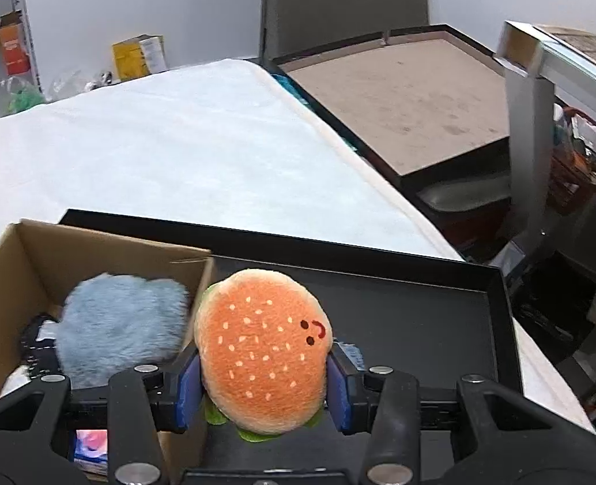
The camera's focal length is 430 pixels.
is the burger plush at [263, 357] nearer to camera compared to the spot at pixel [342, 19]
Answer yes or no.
Yes
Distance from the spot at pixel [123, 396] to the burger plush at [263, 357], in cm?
Approx. 4.4 centimeters
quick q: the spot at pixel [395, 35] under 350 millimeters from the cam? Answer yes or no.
No
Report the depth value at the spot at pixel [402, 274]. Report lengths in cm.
Approx. 37.3 centimeters
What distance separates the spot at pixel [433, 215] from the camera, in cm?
Approx. 50.8 centimeters
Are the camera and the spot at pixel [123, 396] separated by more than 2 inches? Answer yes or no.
Yes
